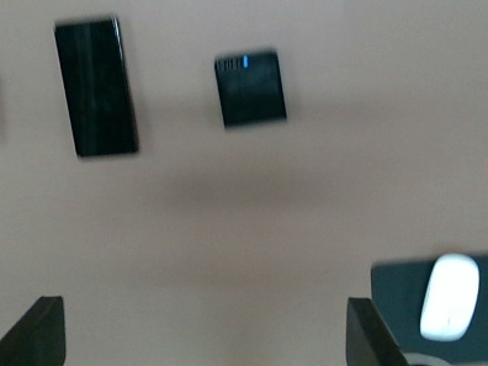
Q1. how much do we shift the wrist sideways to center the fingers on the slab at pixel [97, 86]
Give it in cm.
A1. left: 14 cm

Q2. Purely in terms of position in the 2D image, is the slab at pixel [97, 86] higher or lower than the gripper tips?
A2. higher

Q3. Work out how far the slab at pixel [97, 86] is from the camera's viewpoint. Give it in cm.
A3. approx. 53 cm

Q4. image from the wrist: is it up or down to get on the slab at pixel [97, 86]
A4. up

